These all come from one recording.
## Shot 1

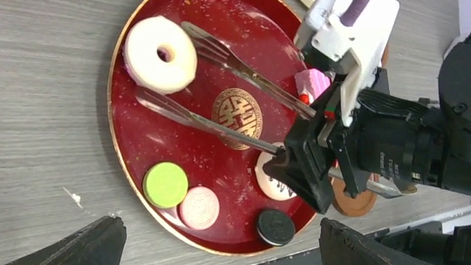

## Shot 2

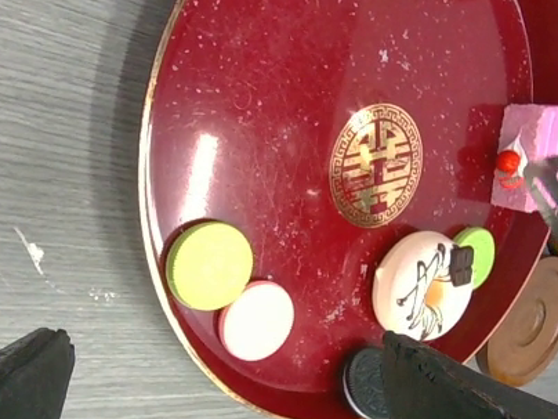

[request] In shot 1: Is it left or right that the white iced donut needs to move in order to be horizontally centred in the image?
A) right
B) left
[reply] A) right
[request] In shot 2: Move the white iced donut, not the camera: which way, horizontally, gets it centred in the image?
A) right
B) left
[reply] B) left
